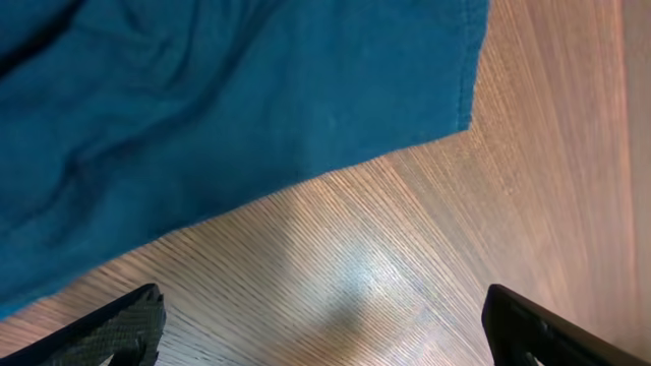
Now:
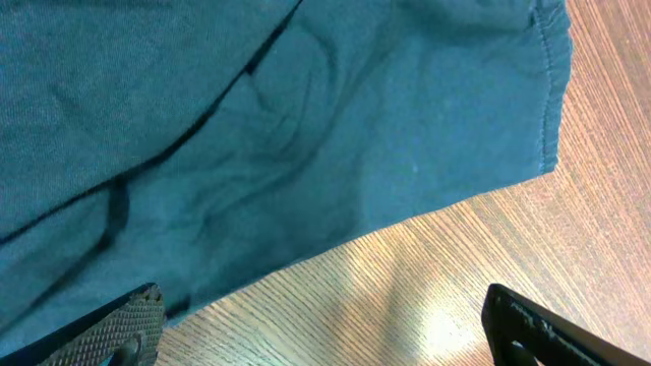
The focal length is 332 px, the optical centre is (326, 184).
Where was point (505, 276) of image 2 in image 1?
[421, 230]
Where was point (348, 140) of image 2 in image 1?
[256, 85]
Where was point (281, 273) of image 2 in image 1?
[185, 232]
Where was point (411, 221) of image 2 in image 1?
[330, 176]
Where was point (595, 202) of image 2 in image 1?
[502, 162]
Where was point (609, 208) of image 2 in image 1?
[514, 168]
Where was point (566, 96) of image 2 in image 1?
[482, 55]
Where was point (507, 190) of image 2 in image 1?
[425, 147]
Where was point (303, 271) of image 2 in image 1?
[212, 230]
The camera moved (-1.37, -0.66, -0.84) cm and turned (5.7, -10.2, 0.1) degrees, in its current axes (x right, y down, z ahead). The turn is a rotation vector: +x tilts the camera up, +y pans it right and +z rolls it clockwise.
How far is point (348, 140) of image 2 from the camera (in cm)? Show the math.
In image 1: (256, 85)
Lens distortion: small
Without the rotation = (256, 85) rotated by (-5.7, 10.2, -0.1) degrees = (317, 122)
Shift in x = 317 - 348 = -31 px
Pixels from centre = 317 - 326 = -9 px
Depth = (focal length · move right - pixels from centre · move ahead) / shift = (332 · (-1.37) - (-9) · (-0.84)) / (-31) = (-454.84 - 7.56) / (-31) = -462.4 / (-31) = 14.9 cm
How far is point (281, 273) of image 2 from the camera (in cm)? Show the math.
In image 1: (185, 232)
Lens distortion: small
Without the rotation = (185, 232) rotated by (-5.7, 10.2, -0.1) degrees = (249, 263)
Shift in x = 249 - 281 = -32 px
Pixels from centre = 249 - 326 = -77 px
Depth = (focal length · move right - pixels from centre · move ahead) / shift = (332 · (-1.37) - (-77) · (-0.84)) / (-32) = (-454.84 - 64.68) / (-32) = -519.52 / (-32) = 16.2 cm
